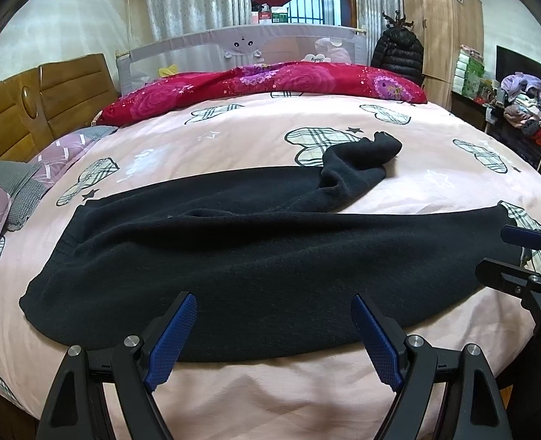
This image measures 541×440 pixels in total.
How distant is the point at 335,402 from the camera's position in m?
0.12

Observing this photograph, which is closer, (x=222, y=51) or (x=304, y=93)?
(x=304, y=93)

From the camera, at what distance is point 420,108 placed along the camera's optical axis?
826 mm

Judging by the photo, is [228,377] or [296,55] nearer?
[228,377]

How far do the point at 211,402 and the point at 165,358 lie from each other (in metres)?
0.09

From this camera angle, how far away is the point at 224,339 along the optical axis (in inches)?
5.95

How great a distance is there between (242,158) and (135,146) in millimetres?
386

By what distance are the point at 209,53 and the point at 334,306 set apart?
1885mm

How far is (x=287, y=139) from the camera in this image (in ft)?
1.55

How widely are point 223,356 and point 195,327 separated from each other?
1.27 inches

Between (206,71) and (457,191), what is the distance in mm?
1809

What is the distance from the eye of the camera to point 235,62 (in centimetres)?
144.0

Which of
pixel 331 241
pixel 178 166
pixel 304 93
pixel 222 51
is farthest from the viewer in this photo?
pixel 222 51

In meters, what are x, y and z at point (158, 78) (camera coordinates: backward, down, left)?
(-1.410, -1.158, 0.906)

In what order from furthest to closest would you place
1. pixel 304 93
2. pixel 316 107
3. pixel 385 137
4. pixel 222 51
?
pixel 222 51, pixel 304 93, pixel 316 107, pixel 385 137

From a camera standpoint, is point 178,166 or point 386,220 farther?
point 178,166

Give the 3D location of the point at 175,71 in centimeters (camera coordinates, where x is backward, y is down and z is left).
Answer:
(-140.2, -118.5, 74.4)

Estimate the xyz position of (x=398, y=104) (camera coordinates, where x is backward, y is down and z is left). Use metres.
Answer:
(-0.816, -0.534, -0.576)

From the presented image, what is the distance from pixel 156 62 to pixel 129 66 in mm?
252

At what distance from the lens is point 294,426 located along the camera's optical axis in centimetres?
10.4

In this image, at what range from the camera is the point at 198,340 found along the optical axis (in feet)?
0.49

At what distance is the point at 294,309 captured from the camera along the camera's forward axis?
0.17 m

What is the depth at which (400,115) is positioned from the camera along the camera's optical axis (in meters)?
0.67
